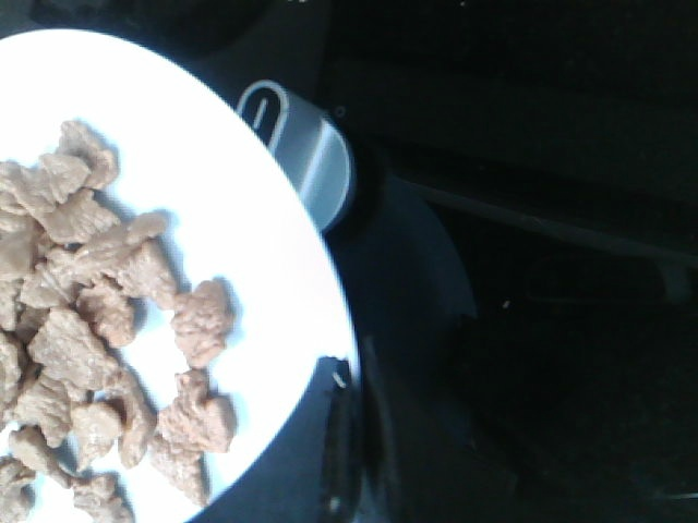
> I need to know which of point (x=416, y=477) and point (x=452, y=301) is farther from the camera.
[A] point (x=416, y=477)
[B] point (x=452, y=301)
B
> Point (x=683, y=470) is how far from the camera?
[A] 7.1 cm
[B] 13.1 cm
B
> Distance between point (x=452, y=301) and point (x=683, y=470) please
[A] 6.9 cm
[B] 3.4 cm
A
> Please report the distance between the lens and point (x=291, y=27).
[A] 9.7 cm
[B] 4.9 cm
[C] 36.9 cm
[D] 18.9 cm
D
> please estimate depth for point (x=450, y=489)
[A] 6.3 cm
[B] 9.8 cm
[C] 4.1 cm
[D] 2.6 cm
A
> Along the viewing direction, how far away is point (x=111, y=191)?
[A] 15.0 cm
[B] 26.1 cm
A
> Please tell me the depth of point (x=204, y=353) as seen from the camera.
[A] 13.8 cm
[B] 6.5 cm
A
